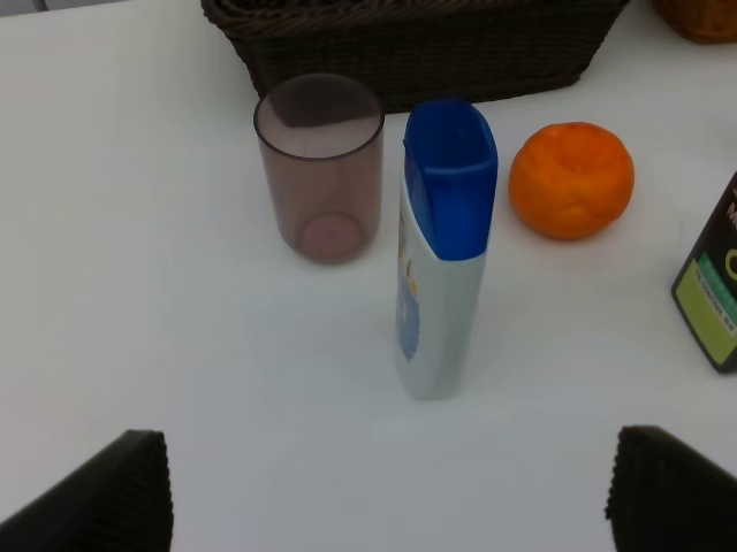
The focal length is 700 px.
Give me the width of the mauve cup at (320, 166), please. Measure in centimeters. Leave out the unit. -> 6.4
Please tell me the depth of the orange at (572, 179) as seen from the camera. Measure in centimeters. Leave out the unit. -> 41.0
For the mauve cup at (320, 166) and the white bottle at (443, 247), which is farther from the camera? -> mauve cup
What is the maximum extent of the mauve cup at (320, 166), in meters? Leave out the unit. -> 0.112
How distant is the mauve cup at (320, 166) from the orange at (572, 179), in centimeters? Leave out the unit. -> 15.3
